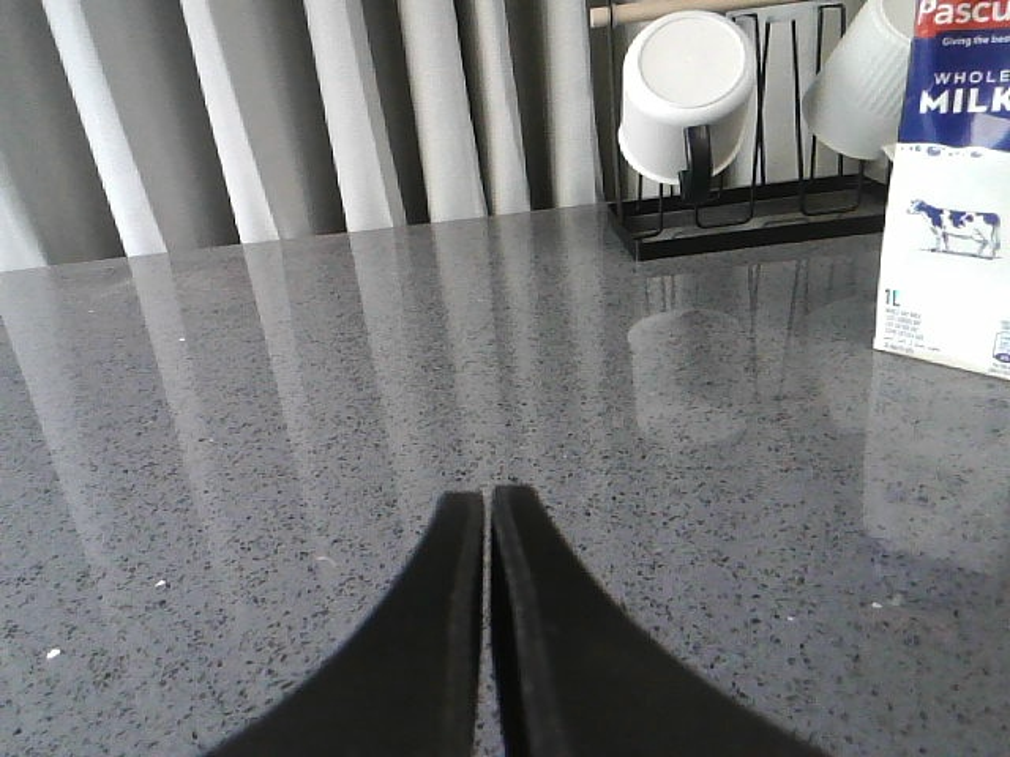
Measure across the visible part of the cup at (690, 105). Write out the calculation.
Physical span ≈ 8.4 cm
Edges: (622, 101), (747, 110)
Apparent span = √((747 - 622)² + (110 - 101)²) = 125 px
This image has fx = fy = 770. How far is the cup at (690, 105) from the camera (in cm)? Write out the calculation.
Depth = focal length · physical span / apparent span = 770 · 8.4 / 125 = 51.7 cm
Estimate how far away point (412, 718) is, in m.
0.063
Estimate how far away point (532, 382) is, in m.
0.420
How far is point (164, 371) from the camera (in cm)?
49.3
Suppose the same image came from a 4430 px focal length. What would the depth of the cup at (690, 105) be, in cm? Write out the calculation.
Depth = focal length · physical span / apparent span = 4430 · 8.4 / 125 = 297.7 cm
